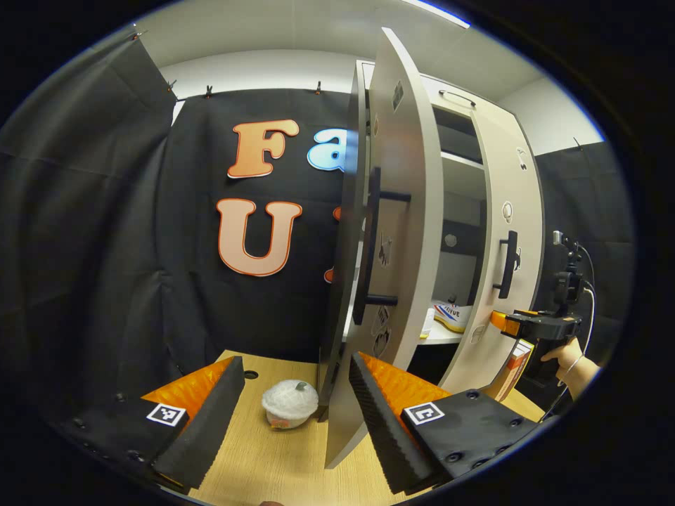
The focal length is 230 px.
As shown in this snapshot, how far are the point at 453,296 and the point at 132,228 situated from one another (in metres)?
1.16

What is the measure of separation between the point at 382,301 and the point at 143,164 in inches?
35.44

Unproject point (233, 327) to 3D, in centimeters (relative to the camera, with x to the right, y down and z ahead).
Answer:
(-41.0, 34.4, 78.9)

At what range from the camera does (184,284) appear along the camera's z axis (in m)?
0.73

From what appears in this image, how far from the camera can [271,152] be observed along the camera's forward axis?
2.552 feet

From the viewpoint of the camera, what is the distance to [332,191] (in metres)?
0.81

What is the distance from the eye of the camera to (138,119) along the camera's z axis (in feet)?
1.41

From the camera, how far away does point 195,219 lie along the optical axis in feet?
2.46

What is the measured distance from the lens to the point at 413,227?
0.17 metres

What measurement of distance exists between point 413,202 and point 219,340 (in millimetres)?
945

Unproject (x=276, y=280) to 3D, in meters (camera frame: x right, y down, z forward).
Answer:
(-0.221, 0.116, 0.794)

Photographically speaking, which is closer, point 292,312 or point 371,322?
point 371,322

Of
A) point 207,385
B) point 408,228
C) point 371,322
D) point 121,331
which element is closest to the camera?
point 207,385

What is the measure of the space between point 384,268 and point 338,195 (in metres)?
0.63

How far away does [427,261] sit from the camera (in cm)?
14.9

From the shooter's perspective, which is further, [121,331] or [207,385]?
[121,331]

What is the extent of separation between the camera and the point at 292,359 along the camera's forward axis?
0.82 meters

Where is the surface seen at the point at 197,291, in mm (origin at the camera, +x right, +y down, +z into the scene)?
(-557, 178, 768)

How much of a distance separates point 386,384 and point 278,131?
0.98m

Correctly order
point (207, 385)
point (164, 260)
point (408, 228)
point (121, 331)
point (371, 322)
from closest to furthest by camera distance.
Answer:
1. point (207, 385)
2. point (408, 228)
3. point (371, 322)
4. point (121, 331)
5. point (164, 260)

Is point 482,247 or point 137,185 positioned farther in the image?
point 482,247

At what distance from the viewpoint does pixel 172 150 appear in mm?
651

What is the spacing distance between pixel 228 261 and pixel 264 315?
0.896 ft
